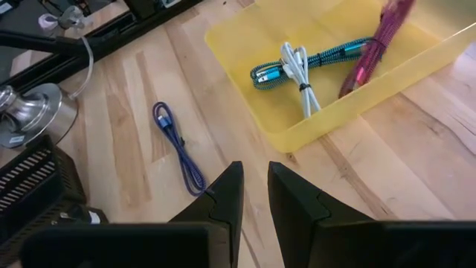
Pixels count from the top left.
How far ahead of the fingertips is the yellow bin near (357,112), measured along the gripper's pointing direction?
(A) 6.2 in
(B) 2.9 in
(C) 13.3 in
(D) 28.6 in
A
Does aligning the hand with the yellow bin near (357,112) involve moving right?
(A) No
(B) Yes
B
